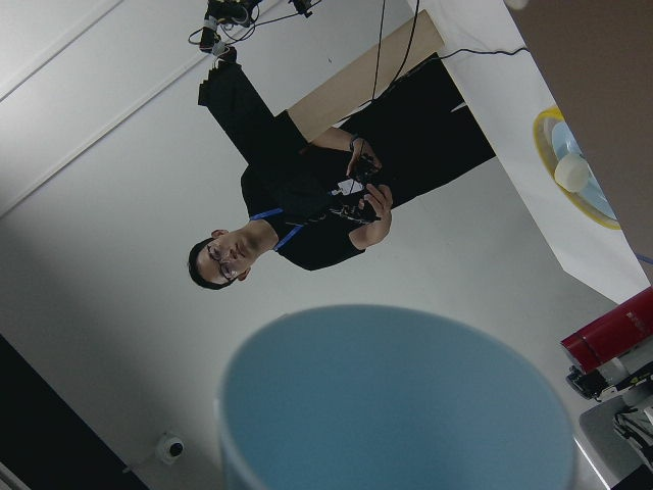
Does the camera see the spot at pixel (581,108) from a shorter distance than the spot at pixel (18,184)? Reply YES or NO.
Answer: YES.
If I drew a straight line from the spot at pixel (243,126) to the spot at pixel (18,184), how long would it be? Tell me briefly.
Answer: Best guess: 1.90 m.
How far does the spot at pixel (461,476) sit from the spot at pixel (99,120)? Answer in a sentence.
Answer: I get 2.56 m.
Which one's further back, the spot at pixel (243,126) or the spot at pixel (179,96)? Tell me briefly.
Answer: Looks like the spot at pixel (179,96).
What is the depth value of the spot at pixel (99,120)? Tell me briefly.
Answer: Looks like 2.36 m.
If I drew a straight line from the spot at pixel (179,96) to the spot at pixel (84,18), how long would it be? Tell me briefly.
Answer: About 0.55 m, straight-line.
